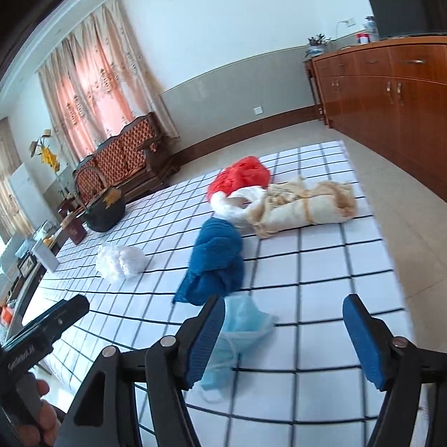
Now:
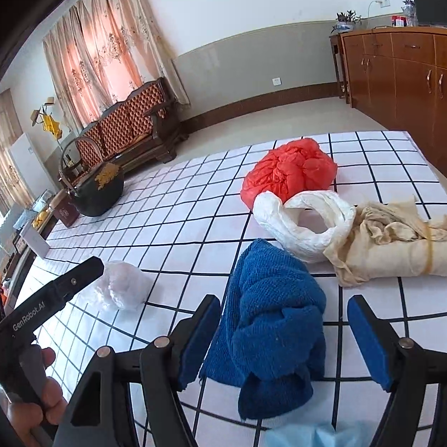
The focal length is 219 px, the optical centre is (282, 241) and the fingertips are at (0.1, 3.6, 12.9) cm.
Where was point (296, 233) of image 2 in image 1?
[231, 210]
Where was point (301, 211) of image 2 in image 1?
[241, 201]
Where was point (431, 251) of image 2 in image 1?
[306, 204]
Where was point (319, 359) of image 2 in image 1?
[237, 275]
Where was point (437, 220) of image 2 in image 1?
[314, 186]
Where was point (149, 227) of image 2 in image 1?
[148, 230]
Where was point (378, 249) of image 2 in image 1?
[275, 210]
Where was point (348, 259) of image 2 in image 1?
[261, 220]
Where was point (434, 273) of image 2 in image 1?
[318, 220]
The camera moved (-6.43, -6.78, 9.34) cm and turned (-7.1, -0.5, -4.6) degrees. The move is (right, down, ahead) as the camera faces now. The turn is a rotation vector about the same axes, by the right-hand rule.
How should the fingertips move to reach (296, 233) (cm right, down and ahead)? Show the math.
Same point in image 1: (231, 210)
Lens distortion: small
With the camera's turn undone = (231, 210) rotated by (7.1, 0.5, 4.6) degrees = (235, 178)
Parallax in x = 235 - 296 = -61 px
Pixels from centre = 235 - 282 = -47 px
Depth = (focal length * move right - pixels from centre * move ahead) / parallax = (219 * (-6.43) - (-47) * 9.34) / (-61) = (-1408.17 - (-438.98)) / (-61) = -969.19 / (-61) = 15.9 cm
Right of the camera = (x - centre x) * depth / focal length = (296 - 282) * 15.9 / 219 = 1.0 cm
Down from the camera = (y - centre y) * depth / focal length = (233 - 241) * 15.9 / 219 = -0.6 cm
Offset = (right, down, depth) - fingertips = (1.0, -0.6, 15.9) - (0.1, 3.6, 12.9) = (0.9, -4.2, 3.0) cm
Between the fingers? no
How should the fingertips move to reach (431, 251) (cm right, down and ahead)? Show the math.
Same point in image 1: (306, 204)
Lens distortion: too large to triangulate
Depth ~ 11.5 cm
Right of the camera ~ 9.4 cm
Down from the camera ~ 0.6 cm
Offset = (right, down, depth) - fingertips = (9.4, 0.6, 11.5) - (0.1, 3.6, 12.9) = (9.3, -3.0, -1.4) cm
Between the fingers? no
